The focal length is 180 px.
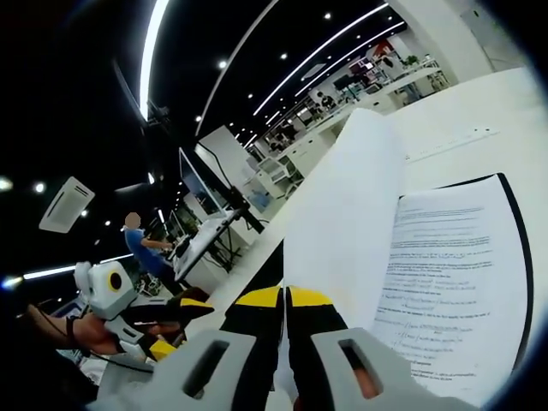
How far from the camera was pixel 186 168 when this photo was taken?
0.516 metres

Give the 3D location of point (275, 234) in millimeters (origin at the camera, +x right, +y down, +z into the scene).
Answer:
(-15, 72, 534)

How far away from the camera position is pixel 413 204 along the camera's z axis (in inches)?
8.53

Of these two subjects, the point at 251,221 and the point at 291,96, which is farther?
the point at 291,96

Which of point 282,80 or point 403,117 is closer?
point 403,117

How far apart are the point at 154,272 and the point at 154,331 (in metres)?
2.077

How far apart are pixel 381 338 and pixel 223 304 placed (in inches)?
14.95

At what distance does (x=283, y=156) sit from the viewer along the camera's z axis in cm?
310.5

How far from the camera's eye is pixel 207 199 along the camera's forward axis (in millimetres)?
539

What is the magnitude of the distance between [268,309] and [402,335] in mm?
130

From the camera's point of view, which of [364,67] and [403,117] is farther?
[364,67]

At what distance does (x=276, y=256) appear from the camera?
417mm

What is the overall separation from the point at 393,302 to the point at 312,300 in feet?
0.376

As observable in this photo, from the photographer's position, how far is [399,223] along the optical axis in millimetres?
216

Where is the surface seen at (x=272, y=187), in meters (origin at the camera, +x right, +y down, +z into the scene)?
(-0.154, -0.450, 3.580)

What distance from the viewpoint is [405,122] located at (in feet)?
1.610

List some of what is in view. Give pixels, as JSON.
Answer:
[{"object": "person", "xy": [136, 235]}, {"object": "printed page", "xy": [453, 292]}]

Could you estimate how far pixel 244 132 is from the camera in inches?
203.24
